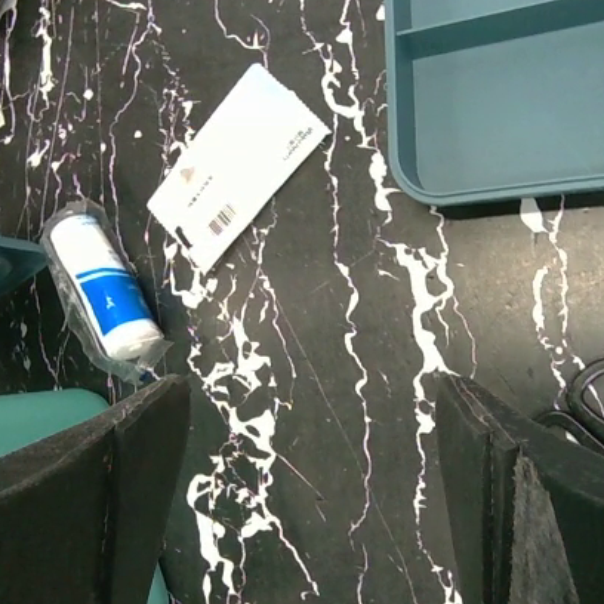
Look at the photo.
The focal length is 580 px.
the white card length estimate ... 100 mm.
the white card observed depth ... 304 mm.
the teal tray observed depth ... 253 mm.
